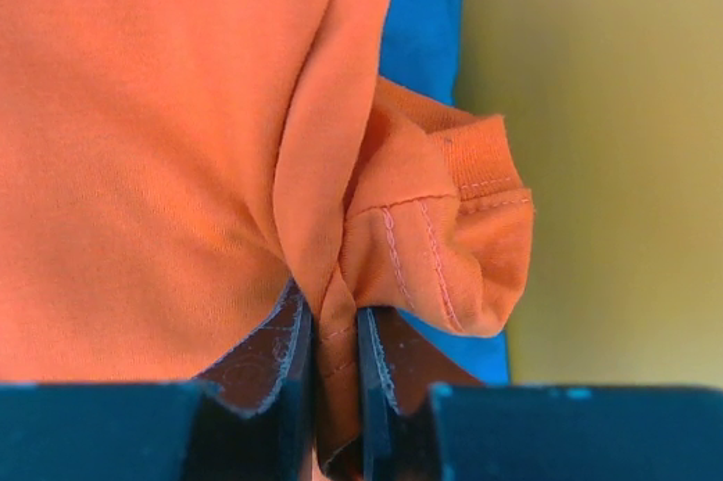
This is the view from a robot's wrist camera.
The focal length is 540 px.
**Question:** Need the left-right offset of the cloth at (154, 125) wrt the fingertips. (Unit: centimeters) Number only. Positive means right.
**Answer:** -5

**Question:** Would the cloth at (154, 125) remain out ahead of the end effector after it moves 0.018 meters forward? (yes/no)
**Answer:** Yes.

